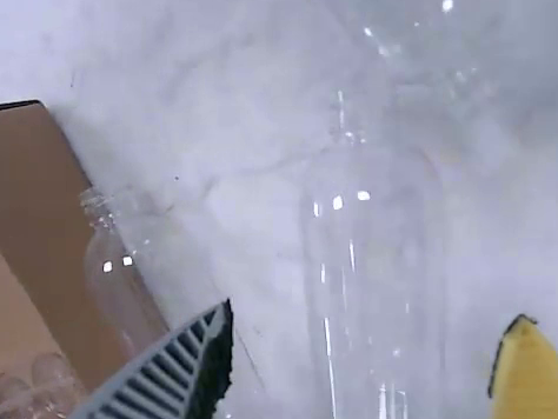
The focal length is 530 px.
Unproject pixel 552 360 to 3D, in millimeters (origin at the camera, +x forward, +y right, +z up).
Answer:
(103, 54, -30)

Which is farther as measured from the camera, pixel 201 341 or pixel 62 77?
pixel 62 77

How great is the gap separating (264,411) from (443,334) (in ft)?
0.303

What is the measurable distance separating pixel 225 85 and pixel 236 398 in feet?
0.453

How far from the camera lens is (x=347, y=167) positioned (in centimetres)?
18.3

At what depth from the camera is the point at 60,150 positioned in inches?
8.69

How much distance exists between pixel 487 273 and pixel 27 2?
0.204 meters

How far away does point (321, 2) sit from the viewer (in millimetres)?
171

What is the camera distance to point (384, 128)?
0.174 meters

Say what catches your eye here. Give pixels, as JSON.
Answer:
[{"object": "clear topless bottle", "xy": [373, 308]}]

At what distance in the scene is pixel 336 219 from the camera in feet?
0.625

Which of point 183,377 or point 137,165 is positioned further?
point 137,165

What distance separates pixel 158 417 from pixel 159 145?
0.140 m

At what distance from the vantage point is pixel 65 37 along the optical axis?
0.217m

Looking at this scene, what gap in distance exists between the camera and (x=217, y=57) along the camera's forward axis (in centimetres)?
19.1

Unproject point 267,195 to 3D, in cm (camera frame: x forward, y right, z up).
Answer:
(20.0, -0.4, 0.5)

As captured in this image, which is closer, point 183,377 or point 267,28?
point 183,377

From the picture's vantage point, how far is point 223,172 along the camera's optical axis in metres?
0.205
